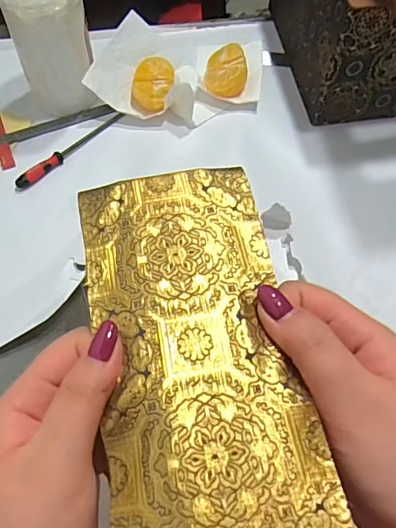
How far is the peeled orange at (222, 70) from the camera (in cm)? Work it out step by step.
Endpoints: (228, 43), (227, 99)
Actual span ≈ 6.6 cm
Span in pixels = √((228 - 227)² + (99 - 43)²) = 56 px
Focal length ≈ 460 px
Distance from the camera = focal length × actual span / span in pixels = 460 × 6.6 / 56 = 54.2 cm
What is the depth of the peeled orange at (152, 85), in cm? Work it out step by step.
Endpoints: (152, 56), (152, 114)
Actual span ≈ 6.9 cm
Span in pixels = 114 - 56 = 58 px
Distance from the camera = focal length × actual span / span in pixels = 460 × 6.9 / 58 = 54.7 cm
